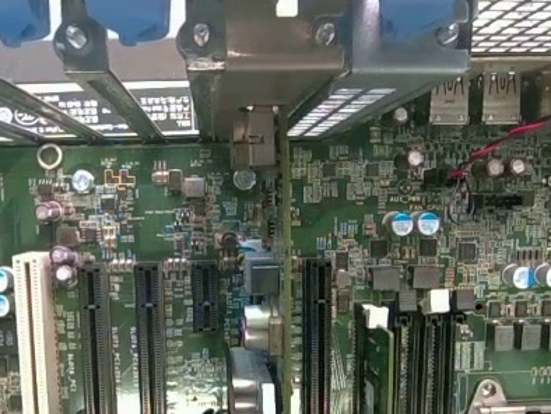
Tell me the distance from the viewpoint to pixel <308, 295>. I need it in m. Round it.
Approximately 0.20 m
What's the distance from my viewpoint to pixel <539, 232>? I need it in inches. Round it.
Approximately 8 in
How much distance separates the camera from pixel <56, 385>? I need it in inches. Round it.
Approximately 8 in
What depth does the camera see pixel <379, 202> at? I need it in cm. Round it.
Approximately 21 cm
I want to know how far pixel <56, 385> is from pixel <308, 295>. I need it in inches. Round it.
Approximately 4 in
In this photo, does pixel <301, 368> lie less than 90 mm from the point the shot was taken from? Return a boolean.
False
